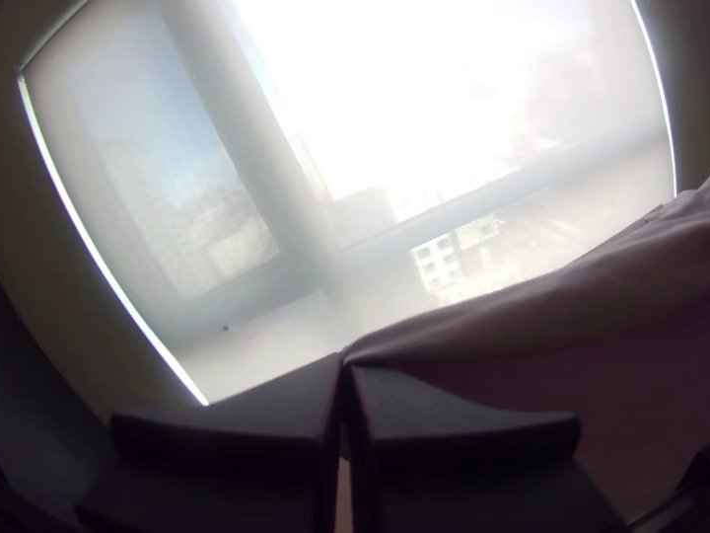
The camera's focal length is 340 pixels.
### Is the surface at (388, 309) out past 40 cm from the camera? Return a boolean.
true

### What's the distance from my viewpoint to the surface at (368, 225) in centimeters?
~84.9 cm

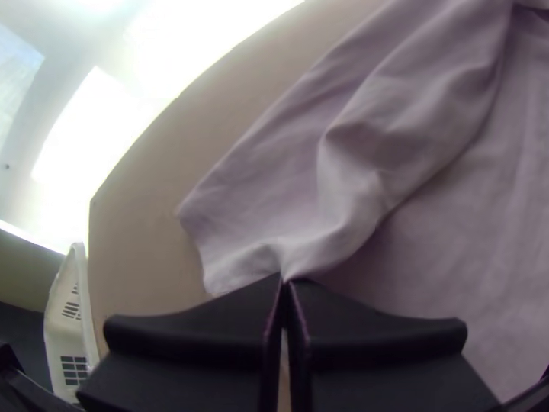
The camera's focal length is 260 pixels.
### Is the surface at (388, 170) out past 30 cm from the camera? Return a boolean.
false

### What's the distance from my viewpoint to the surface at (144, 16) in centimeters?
~34.1 cm

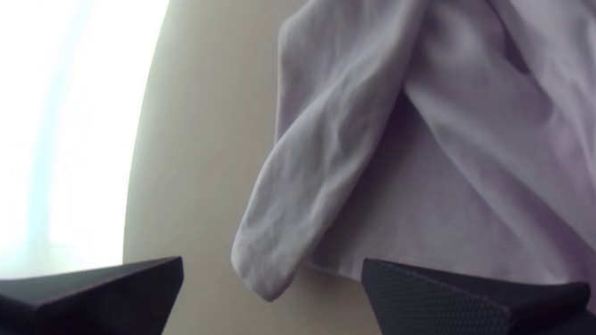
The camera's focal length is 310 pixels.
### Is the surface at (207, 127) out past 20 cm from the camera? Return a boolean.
true

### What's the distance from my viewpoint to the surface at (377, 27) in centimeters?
~15.9 cm

